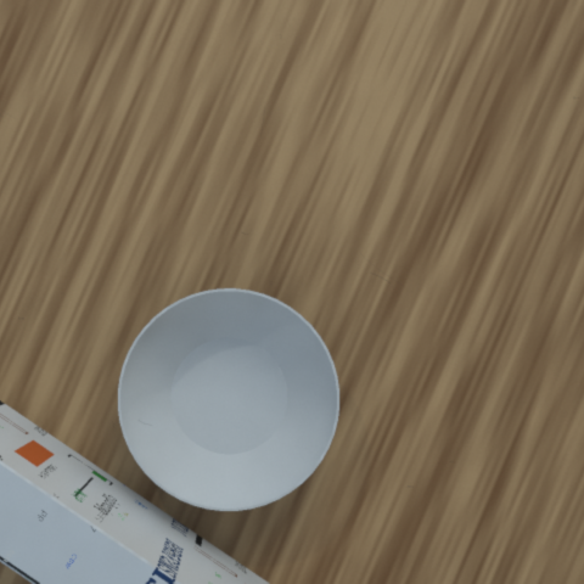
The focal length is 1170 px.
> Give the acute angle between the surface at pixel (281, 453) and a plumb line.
~48°
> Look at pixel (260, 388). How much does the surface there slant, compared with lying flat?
~0°
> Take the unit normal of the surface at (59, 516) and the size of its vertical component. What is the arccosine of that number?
~0°
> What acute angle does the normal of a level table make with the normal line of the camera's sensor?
~3°
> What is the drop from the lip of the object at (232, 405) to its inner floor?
~22 millimetres
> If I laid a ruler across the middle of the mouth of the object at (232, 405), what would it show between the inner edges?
~88 millimetres
